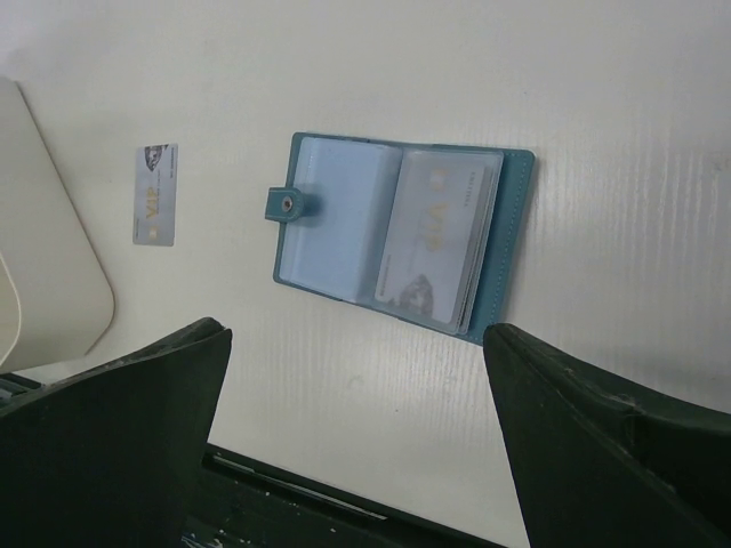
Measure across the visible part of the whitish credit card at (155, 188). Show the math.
Real size ≈ 8.5 cm
Opposite edges: (153, 245), (157, 145)
Apparent size = √((157 − 153)² + (245 − 145)²) = 100 px
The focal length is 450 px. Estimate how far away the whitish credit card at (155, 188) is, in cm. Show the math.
Depth = focal length × real size ÷ apparent size = 450 × 8.5 ÷ 100 = 38.2 cm
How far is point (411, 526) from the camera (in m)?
0.269
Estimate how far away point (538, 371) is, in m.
0.103
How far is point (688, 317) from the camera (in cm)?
20.3
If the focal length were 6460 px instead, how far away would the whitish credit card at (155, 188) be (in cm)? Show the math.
Depth = focal length × real size ÷ apparent size = 6460 × 8.5 ÷ 100 = 549.1 cm
